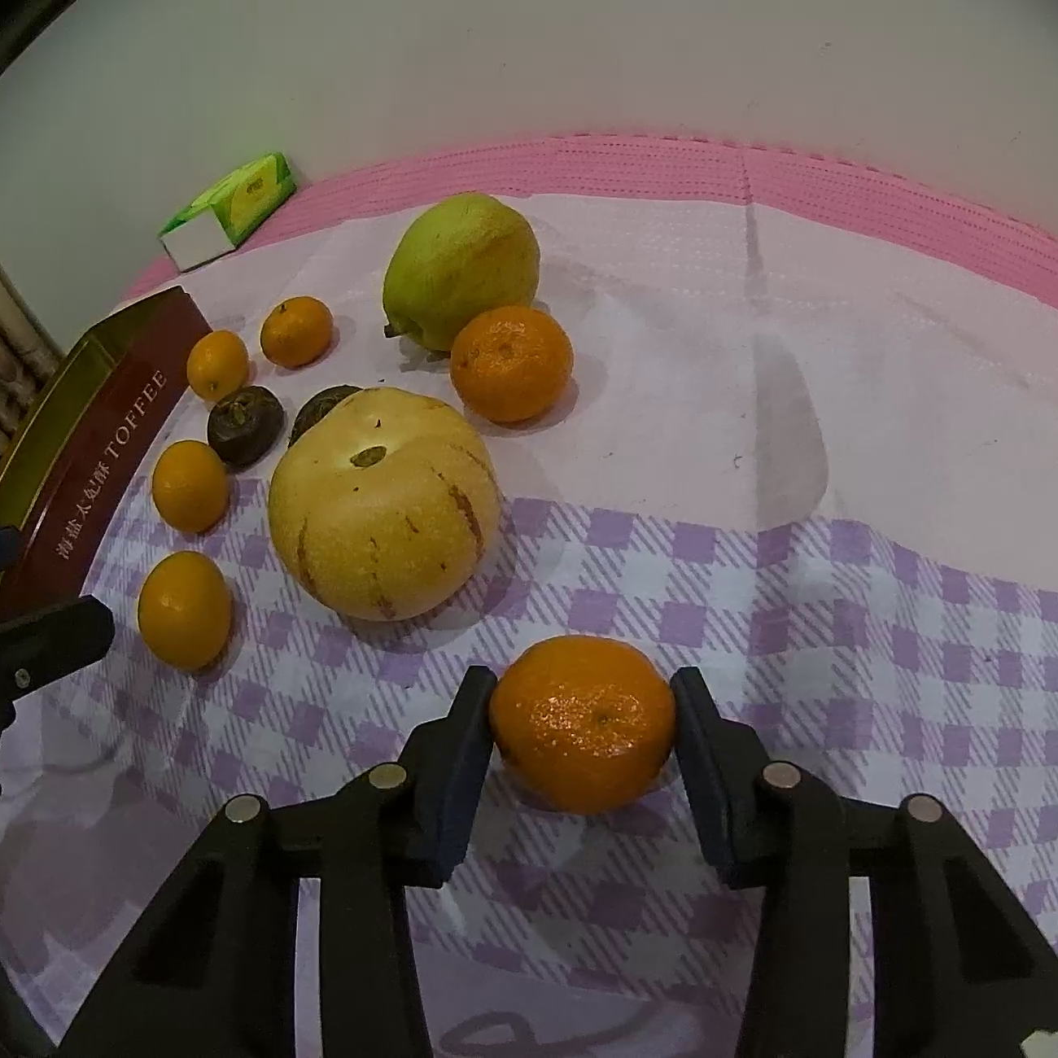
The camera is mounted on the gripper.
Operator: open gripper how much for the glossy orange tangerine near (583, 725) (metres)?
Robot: 0.037
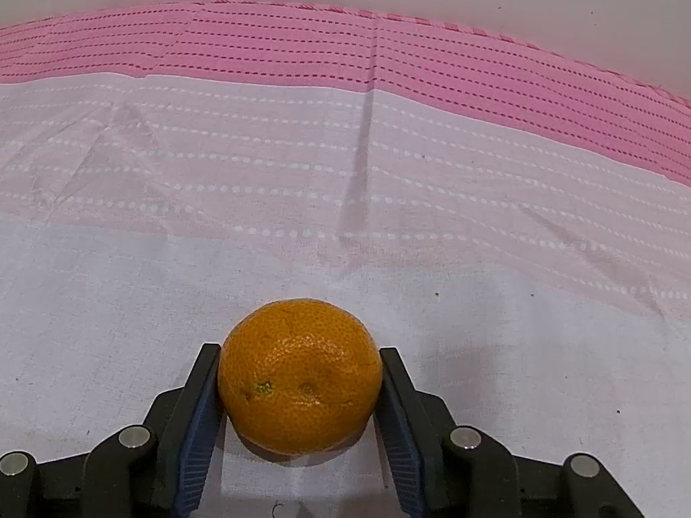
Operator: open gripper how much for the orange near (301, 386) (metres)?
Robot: 0.041
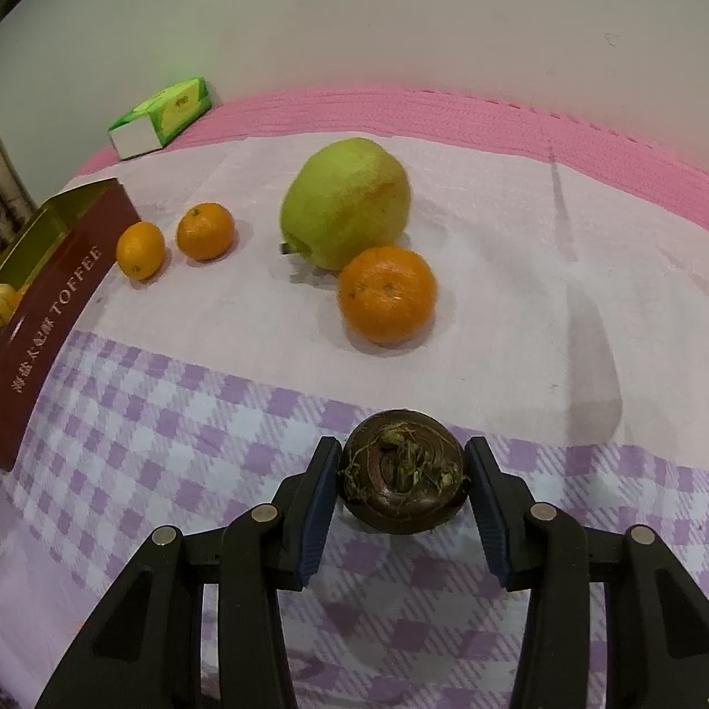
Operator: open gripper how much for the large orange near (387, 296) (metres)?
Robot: 0.040
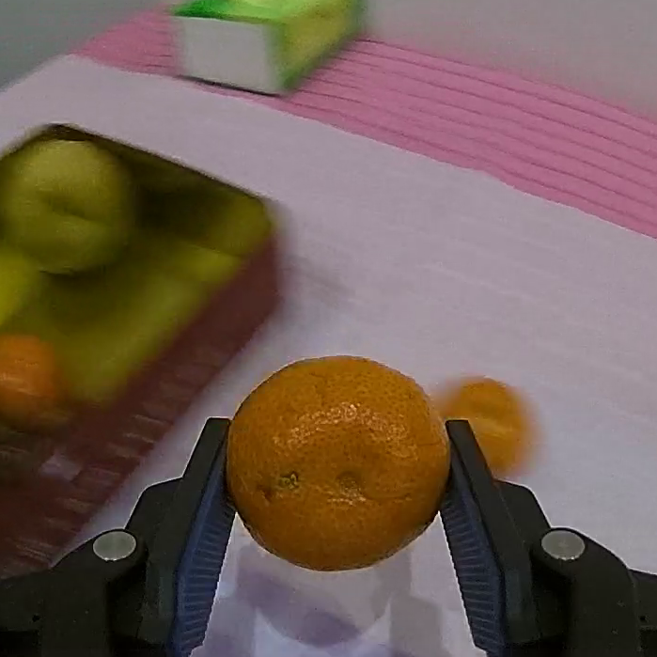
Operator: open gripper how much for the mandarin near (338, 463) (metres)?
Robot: 0.040
